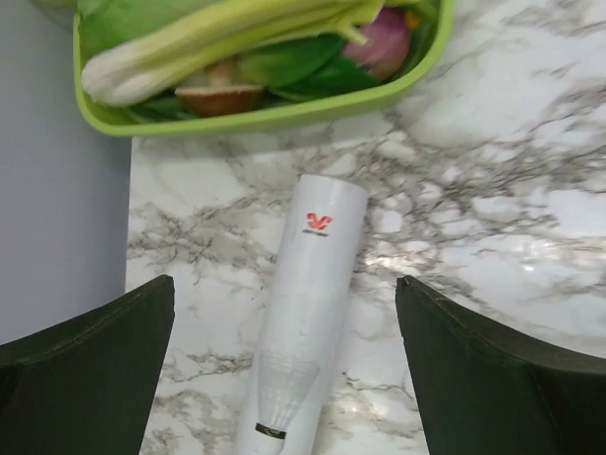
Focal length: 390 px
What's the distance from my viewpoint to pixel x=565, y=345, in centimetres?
30.7 centimetres or so.
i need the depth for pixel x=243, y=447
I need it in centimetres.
About 31.2 centimetres.
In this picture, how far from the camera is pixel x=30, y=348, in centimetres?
Pixel x=30, y=348 sits about 7.8 centimetres away.
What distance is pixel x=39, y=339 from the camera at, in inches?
Maybe 3.3 inches.
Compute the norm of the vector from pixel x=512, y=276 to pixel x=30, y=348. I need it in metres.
0.339 metres or so.
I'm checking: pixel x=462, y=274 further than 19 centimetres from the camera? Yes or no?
yes
